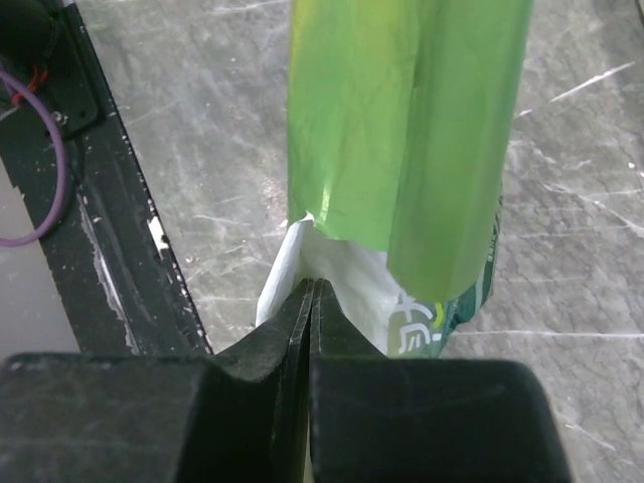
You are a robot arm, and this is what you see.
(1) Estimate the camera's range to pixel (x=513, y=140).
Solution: Approx. 30.2 cm
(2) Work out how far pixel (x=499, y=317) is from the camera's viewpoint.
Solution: Approx. 30.2 cm
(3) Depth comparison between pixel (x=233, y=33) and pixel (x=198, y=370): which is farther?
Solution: Pixel (x=233, y=33)
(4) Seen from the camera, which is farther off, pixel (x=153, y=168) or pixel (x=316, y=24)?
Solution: Pixel (x=153, y=168)
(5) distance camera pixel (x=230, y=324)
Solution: Approx. 33.9 cm
